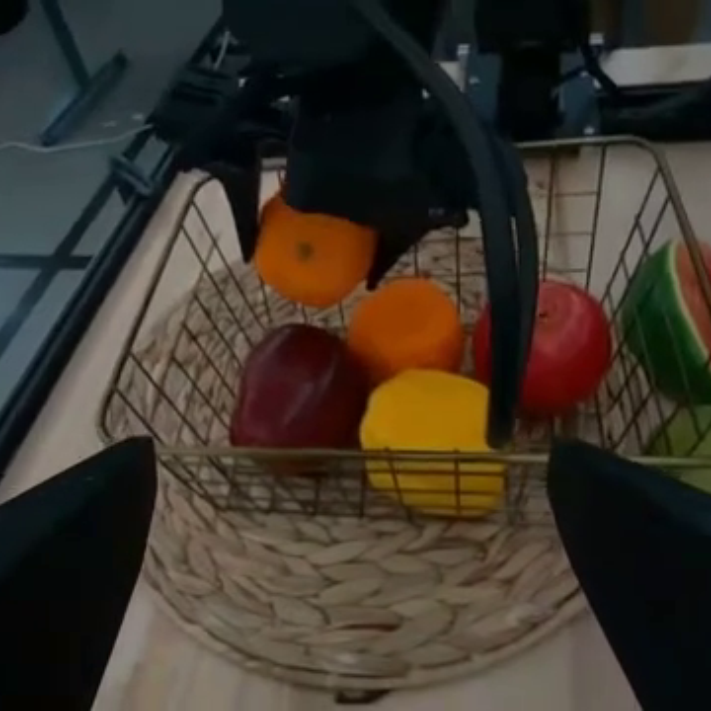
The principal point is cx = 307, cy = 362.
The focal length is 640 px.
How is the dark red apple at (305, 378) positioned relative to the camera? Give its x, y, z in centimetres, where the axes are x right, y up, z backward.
(-0.1, -1.0, -37.4)
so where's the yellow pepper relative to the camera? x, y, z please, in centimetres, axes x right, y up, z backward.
(6.5, -2.4, -34.5)
